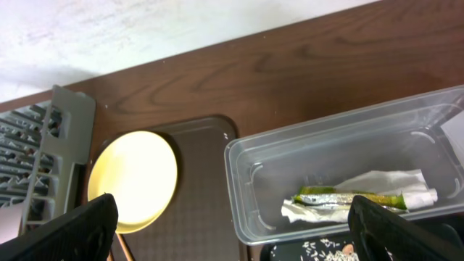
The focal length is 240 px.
### fingertips to the wrapper @ (x=388, y=182), forward component along the gripper's pointing direction only in cm? Round it.
19

### Determine the left-right offset of the wrapper @ (x=388, y=182) from the fingertips. (Unit: cm) Round it. Count right as positive.
22

